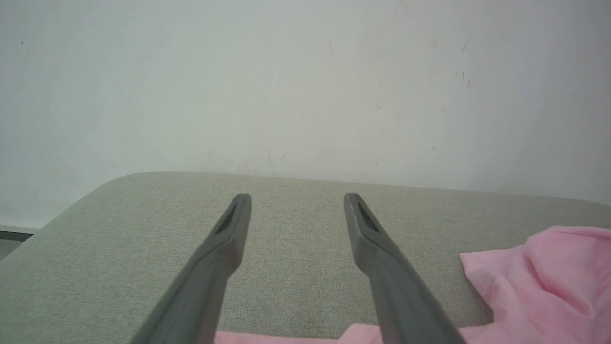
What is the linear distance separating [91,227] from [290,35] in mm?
442

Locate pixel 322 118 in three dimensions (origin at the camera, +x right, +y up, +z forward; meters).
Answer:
(0.036, 0.119, 0.536)

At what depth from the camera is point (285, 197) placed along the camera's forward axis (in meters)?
0.377

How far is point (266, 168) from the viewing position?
60.1 cm

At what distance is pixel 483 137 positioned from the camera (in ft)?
1.825

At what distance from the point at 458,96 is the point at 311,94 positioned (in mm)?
319

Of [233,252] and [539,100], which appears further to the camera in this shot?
[539,100]

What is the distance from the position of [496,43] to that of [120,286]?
27.74 inches

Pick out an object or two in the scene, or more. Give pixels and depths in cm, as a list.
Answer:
- pale wall (288,69): 48.5 cm

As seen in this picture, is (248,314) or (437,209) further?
(437,209)

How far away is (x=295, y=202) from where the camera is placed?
1.205ft

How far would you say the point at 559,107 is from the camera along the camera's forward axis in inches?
20.39

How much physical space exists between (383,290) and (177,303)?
0.052m

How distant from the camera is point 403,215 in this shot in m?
0.350

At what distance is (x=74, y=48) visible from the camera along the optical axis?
0.462 metres

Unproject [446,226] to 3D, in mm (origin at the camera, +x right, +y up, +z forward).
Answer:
(196, -76, 333)

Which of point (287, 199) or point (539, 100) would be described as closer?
point (287, 199)

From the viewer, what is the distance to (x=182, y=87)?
1.654 ft
